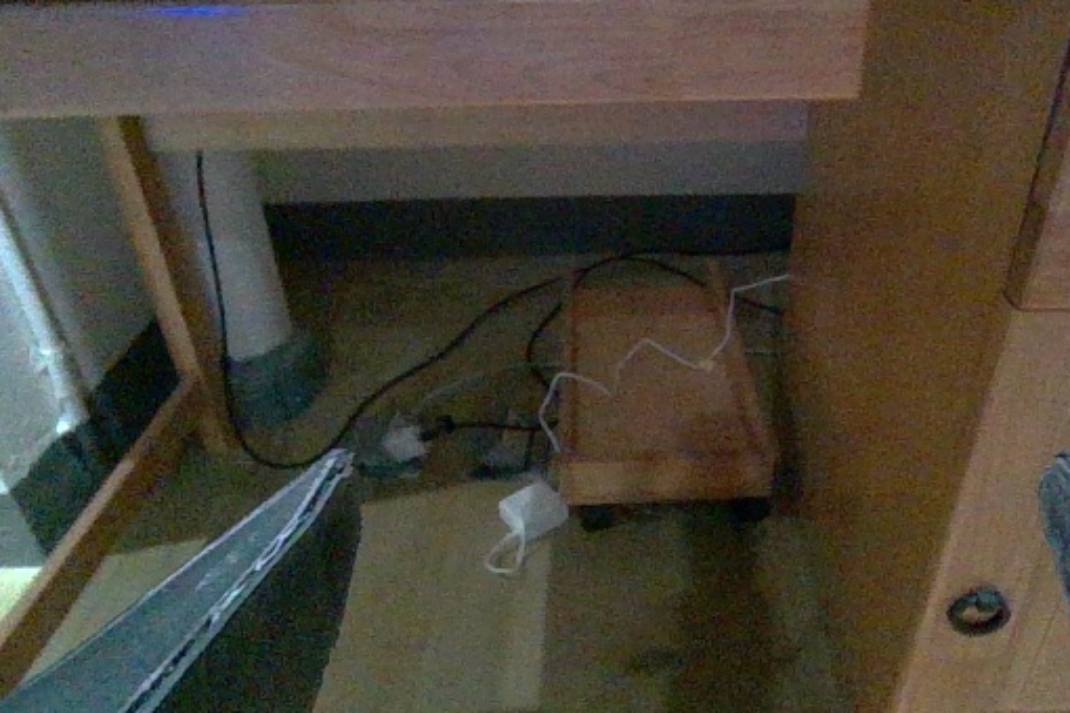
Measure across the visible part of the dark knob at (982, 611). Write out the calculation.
Physical size ≈ 3.9 cm
Endpoints: (953, 626), (1006, 600)
Apparent size = √((1006 − 953)² + (626 − 600)²) = 59 px
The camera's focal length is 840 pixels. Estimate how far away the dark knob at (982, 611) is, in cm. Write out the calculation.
Distance from the camera = focal length × physical size / apparent size = 840 × 3.9 / 59 = 55.5 cm
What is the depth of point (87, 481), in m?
0.999
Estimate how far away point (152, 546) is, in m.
0.945
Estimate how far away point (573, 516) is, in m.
0.967
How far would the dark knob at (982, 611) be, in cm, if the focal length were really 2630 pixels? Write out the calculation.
Distance from the camera = focal length × physical size / apparent size = 2630 × 3.9 / 59 = 173.8 cm
